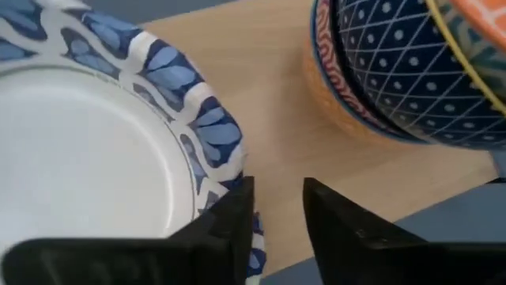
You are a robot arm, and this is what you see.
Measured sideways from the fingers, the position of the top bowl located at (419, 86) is 4.4 centimetres right.
